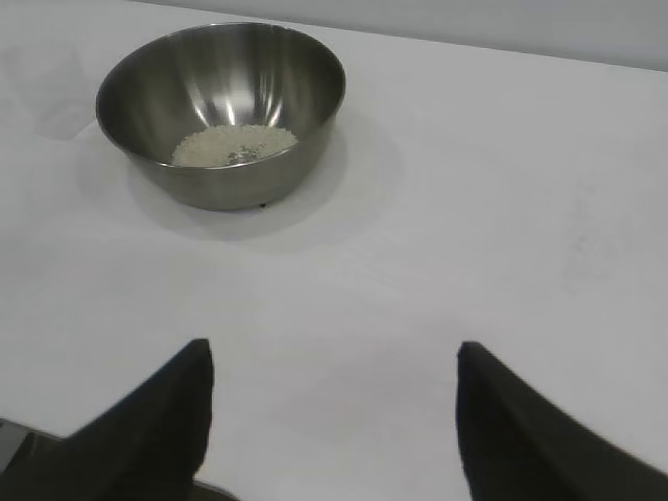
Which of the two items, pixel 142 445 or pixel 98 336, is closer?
pixel 142 445

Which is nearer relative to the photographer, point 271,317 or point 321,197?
point 271,317

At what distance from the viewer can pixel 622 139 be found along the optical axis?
52.7 centimetres

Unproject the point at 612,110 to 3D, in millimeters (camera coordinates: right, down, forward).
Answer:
(284, -134, 559)

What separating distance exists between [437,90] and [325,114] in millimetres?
164

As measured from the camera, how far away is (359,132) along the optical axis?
55.2 cm

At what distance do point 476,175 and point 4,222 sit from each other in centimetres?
42.8

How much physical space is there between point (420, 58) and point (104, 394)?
0.49 m

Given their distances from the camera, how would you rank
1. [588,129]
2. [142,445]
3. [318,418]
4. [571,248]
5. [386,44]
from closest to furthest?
[142,445], [318,418], [571,248], [588,129], [386,44]

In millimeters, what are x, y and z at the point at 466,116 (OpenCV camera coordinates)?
(134, -129, 562)

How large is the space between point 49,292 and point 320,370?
0.747 ft

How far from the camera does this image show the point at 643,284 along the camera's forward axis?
16.20 inches

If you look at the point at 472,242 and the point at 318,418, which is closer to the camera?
the point at 318,418

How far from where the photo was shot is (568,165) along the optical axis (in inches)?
19.85

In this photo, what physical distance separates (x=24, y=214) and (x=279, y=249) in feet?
0.78

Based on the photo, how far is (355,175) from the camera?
1.663 ft

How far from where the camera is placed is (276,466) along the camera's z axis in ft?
1.08

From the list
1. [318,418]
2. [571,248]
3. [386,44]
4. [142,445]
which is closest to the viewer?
[142,445]

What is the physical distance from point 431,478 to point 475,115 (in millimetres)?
374

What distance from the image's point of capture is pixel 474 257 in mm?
435

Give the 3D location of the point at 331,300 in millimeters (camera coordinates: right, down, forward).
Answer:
(-5, 47, 412)

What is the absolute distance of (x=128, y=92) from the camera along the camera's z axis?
0.50 meters

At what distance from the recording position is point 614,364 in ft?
1.21
